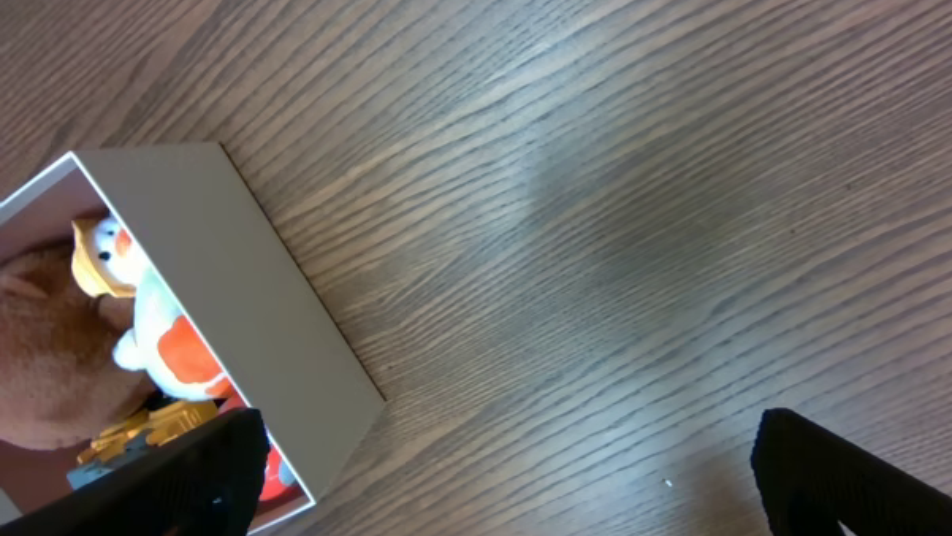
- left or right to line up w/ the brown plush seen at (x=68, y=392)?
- The answer is left.
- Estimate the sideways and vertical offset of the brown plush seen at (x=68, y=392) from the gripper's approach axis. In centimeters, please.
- It's 24.0 cm to the left and 11.7 cm down in the gripper's frame.
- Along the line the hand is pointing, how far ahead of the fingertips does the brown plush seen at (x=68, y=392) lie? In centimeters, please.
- Around 14.9 cm to go.
